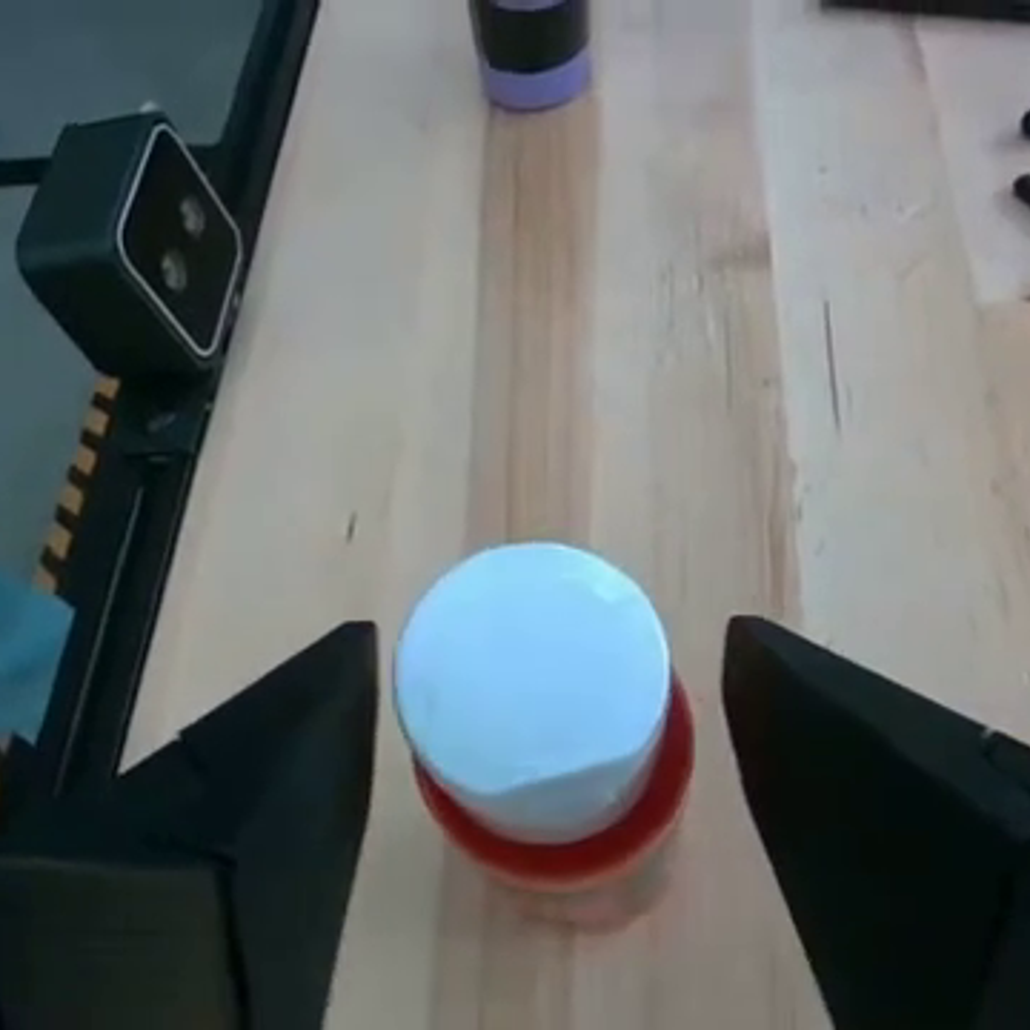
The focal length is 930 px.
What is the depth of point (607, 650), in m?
0.088
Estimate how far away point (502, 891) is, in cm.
17.2
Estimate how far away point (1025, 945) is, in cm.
5.9
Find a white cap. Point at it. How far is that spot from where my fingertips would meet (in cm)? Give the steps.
Where the fingertips would meet: at (574, 671), depth ≈ 10.9 cm
White cap: at (530, 659), depth ≈ 8.8 cm
Ahead = object depth − fingertip depth = 8.8 − 10.9 = -2.1 cm
Right of the fingertips ≈ -0.6 cm
Down from the fingertips ≈ -0.5 cm
Straight-line distance = √(ahead² + right² + down²) = √((-2.1)² + (-0.6)² + (-0.5)²) = 2.2 cm
